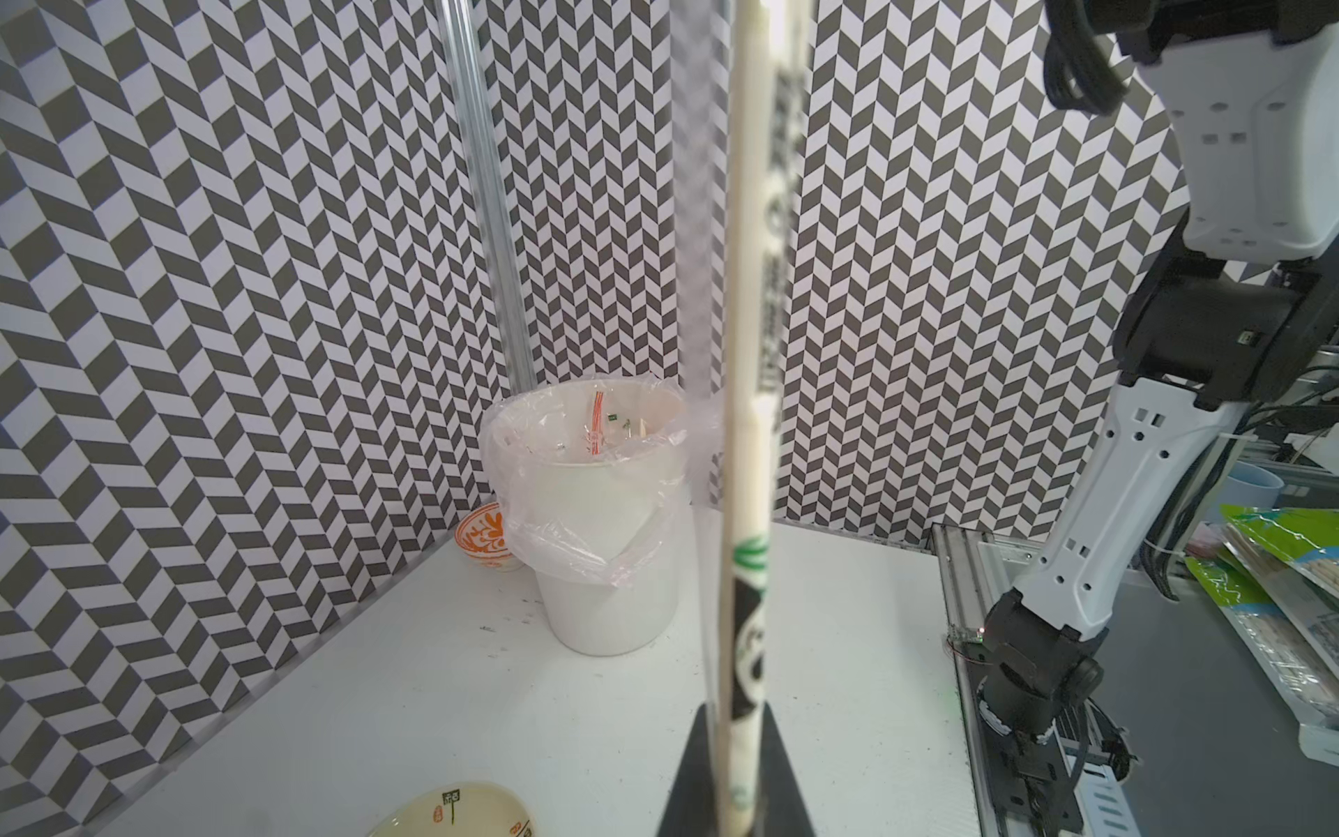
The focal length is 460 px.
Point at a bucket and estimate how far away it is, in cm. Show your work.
Pixel: (588, 483)
Edges: (503, 522), (688, 512)
Size in the image = √((688 − 503)² + (522 − 512)²) = 185 px
Actual size ≈ 16.7 cm
Depth = focal length × actual size ÷ size in the image = 460 × 16.7 ÷ 185 = 41.5 cm
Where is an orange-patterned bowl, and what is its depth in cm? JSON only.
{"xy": [481, 542], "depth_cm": 59.4}
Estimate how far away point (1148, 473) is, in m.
0.325
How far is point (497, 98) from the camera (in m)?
0.606
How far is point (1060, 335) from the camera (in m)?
0.568
